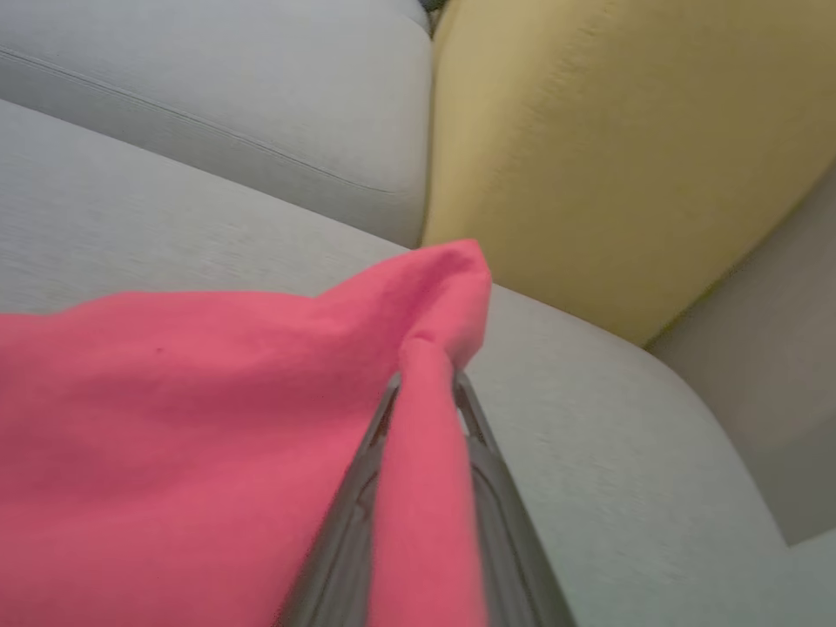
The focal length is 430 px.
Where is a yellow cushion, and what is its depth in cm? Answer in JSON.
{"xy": [644, 118], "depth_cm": 35.4}
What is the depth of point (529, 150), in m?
0.388
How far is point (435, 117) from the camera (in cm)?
73.0
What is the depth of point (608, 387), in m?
0.324
